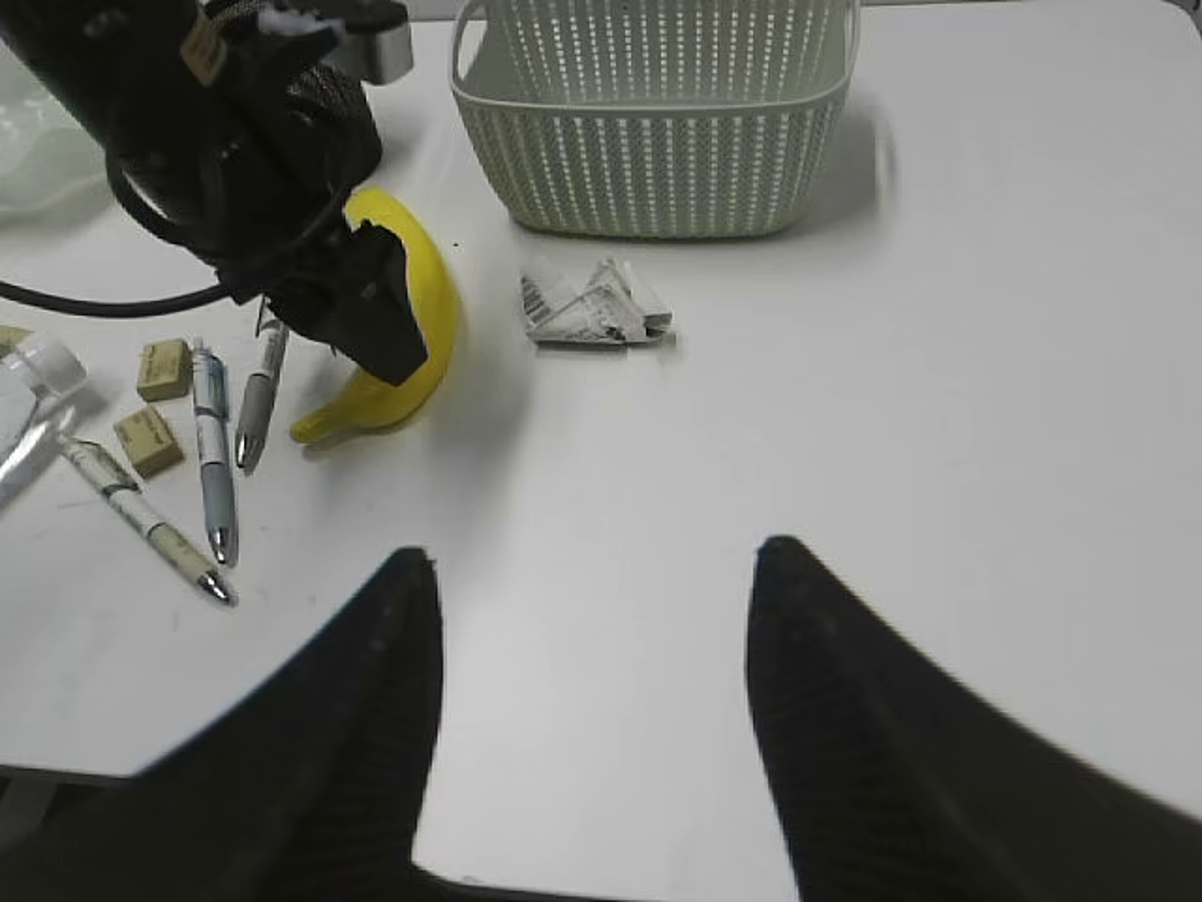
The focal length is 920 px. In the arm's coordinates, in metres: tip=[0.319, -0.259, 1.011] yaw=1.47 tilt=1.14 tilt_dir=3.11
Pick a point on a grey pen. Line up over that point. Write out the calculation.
Grey pen: pixel (211, 399)
Where the gripper would land: below the image
Error right in the image ≈ -0.217 m
Error up in the image ≈ 0.247 m
Image right, in the arm's axes = (cos(yaw), sin(yaw)) = (cos(1.47), sin(1.47)) = (0.101, 0.995)
Image up, in the arm's axes = (-sin(yaw), cos(yaw)) = (-0.995, 0.101)
Move = error right · image right + error up · image up = -0.217 · (0.101, 0.995) + 0.247 · (-0.995, 0.101) = (-0.268, -0.191) m
Goal = tip + move = (0.319, -0.259) + (-0.268, -0.191) = (0.051, -0.450) m
Distance to move = √((-0.268)² + (-0.191)²) = 0.329 m
Lined up before moving (within 0.02 m)? 0.329 ≥ 0.02, so no
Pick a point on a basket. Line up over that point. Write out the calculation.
Basket: pixel (624, 117)
Where the gripper would land: below the image
Error right in the image ≈ 0.000 m
Error up in the image ≈ 0.335 m
Image right, in the arm's axes = (cos(yaw), sin(yaw)) = (cos(1.47), sin(1.47)) = (0.101, 0.995)
Image up, in the arm's axes = (-sin(yaw), cos(yaw)) = (-0.995, 0.101)
Move = error right · image right + error up · image up = 0.000 · (0.101, 0.995) + 0.335 · (-0.995, 0.101) = (-0.333, 0.034) m
Goal = tip + move = (0.319, -0.259) + (-0.333, 0.034) = (-0.014, -0.225) m
Distance to move = √((-0.333)² + 0.034²) = 0.335 m
Lined up before moving (within 0.02 m)? 0.335 ≥ 0.02, so no
